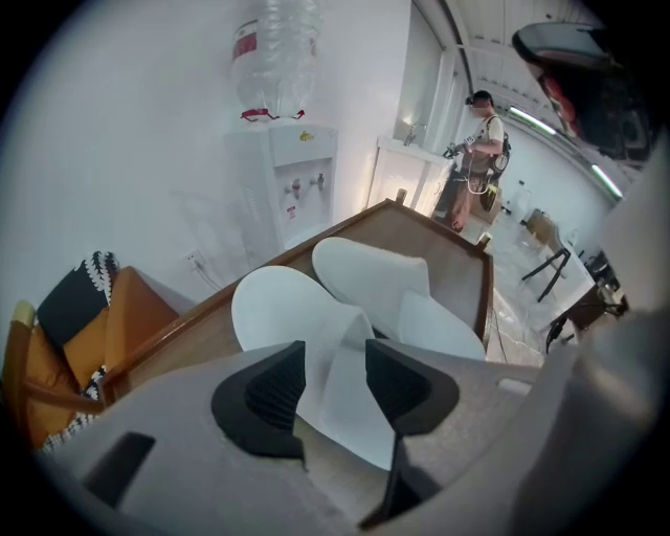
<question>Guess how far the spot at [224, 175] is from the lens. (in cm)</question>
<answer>49.1 cm</answer>
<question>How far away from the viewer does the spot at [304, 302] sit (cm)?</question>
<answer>13.5 cm</answer>
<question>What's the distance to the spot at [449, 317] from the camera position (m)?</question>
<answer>0.167 m</answer>
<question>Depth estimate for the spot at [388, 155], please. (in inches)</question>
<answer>40.8 in</answer>
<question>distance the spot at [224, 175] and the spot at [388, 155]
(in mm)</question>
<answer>1119 mm</answer>
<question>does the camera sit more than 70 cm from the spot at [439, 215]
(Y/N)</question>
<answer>Y</answer>
